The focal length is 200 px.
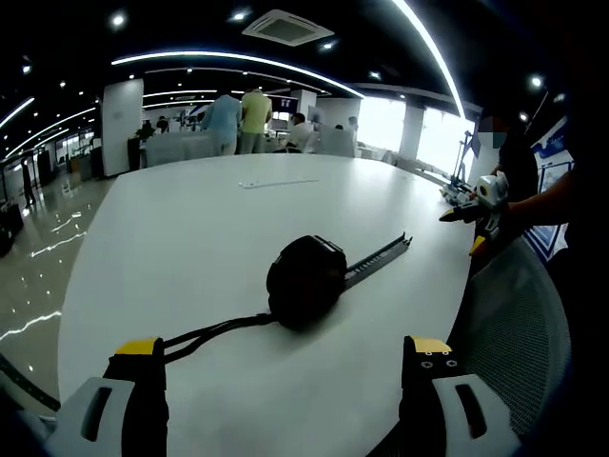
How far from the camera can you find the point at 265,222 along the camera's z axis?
378 mm

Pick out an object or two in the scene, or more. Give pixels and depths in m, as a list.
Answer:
- tape measure [304,280]: 0.183 m

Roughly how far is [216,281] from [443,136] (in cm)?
565.9

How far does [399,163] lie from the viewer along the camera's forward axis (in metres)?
4.576

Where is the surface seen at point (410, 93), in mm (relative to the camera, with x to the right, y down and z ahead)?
(2958, -3847, 3685)

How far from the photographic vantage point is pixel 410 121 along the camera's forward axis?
13.369ft

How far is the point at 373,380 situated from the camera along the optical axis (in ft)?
0.491

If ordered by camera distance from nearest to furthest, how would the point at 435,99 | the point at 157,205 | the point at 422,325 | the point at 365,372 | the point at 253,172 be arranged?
the point at 365,372, the point at 422,325, the point at 157,205, the point at 253,172, the point at 435,99

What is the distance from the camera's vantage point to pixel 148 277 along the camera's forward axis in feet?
0.730

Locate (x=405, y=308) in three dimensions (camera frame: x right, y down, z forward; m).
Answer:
(0.140, 0.091, 0.227)

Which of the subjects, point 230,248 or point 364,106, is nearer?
point 230,248

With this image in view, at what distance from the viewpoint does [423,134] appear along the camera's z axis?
396.0 cm

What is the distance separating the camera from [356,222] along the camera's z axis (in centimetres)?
41.6

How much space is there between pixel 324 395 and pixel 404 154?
574.5 centimetres

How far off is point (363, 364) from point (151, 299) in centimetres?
25.3

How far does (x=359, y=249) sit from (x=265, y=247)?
0.154m

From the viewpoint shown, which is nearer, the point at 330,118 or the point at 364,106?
the point at 364,106

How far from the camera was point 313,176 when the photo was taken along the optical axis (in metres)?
0.686
